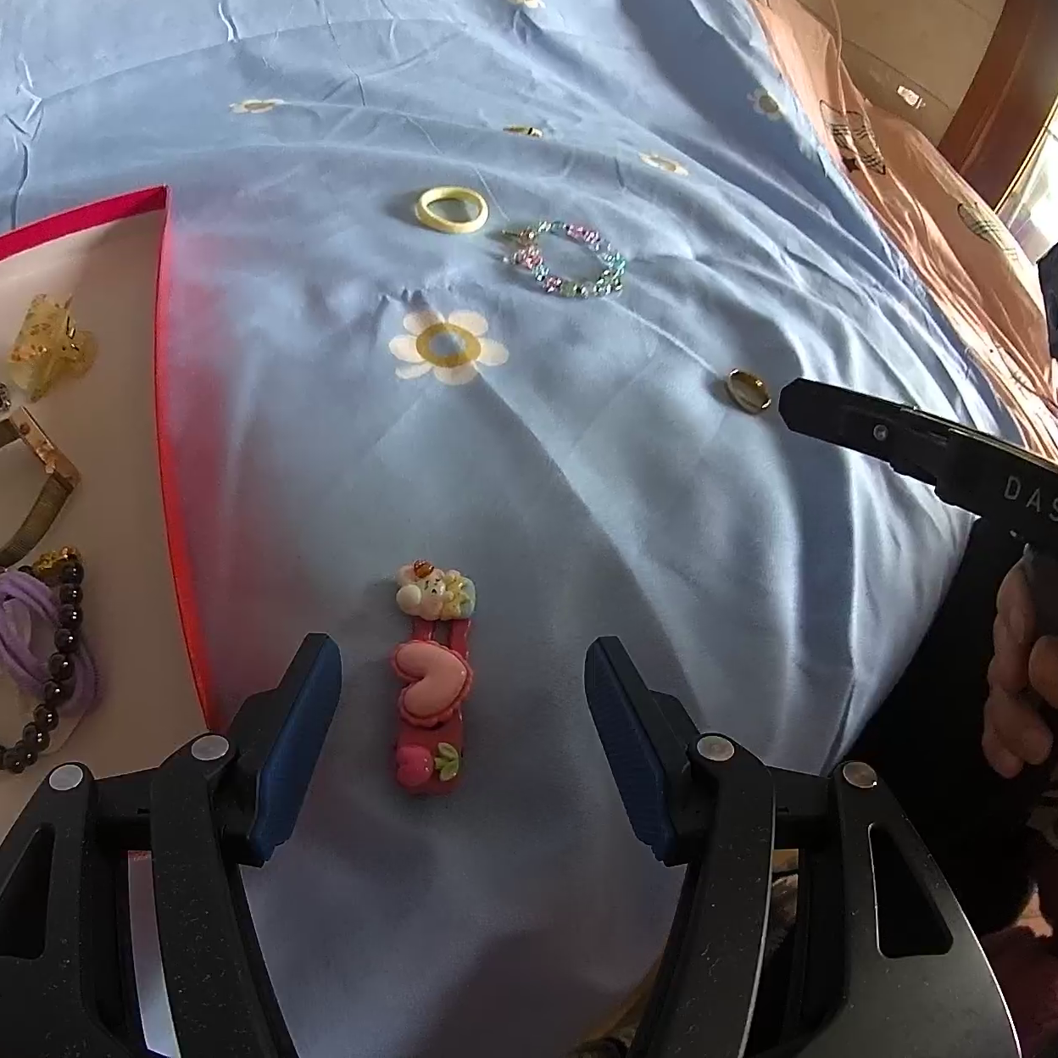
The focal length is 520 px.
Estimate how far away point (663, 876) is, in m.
0.108
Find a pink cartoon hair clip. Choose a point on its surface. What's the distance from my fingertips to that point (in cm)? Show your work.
Where the fingertips would meet: pixel (462, 649), depth ≈ 13.1 cm
Pink cartoon hair clip: pixel (427, 757), depth ≈ 10.9 cm
Forward = object depth - fingertip depth = 10.9 - 13.1 = -2.2 cm
Right of the fingertips ≈ -0.8 cm
Down from the fingertips ≈ 2.0 cm
Total distance = √(forward² + right² + down²) = √((-2.2)² + (-0.8)² + 2.0²) = 3.1 cm
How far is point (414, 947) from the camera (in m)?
0.091
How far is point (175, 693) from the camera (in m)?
0.119
